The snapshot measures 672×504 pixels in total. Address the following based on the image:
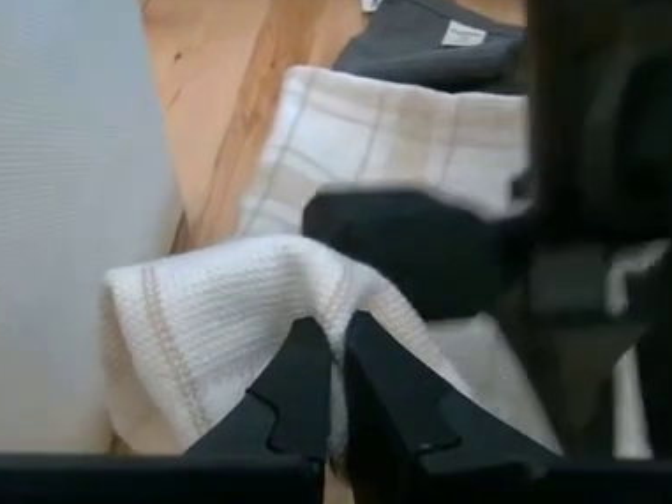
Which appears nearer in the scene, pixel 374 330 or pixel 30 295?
pixel 374 330

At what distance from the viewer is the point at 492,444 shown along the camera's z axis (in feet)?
0.208

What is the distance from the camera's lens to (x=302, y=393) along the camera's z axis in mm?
74

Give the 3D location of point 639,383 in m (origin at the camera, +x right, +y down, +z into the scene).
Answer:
(0.085, 0.037, 0.171)

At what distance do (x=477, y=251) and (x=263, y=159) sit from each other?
189 mm

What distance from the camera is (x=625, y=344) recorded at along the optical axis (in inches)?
6.48

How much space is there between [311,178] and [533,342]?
0.551 feet

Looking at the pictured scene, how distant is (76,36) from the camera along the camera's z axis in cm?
17.2

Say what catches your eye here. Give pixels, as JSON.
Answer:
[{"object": "towel", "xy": [300, 288]}]

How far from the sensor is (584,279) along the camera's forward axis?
0.158 m

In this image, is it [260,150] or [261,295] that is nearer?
[261,295]

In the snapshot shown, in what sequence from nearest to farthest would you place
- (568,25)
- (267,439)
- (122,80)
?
(267,439) < (568,25) < (122,80)

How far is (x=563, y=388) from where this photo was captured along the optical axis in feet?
0.556

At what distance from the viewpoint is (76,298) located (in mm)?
194

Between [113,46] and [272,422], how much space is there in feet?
0.582

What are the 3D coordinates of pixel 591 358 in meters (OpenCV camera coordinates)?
(0.070, 0.029, 0.165)

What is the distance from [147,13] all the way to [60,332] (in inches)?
11.56

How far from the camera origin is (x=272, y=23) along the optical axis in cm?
39.9
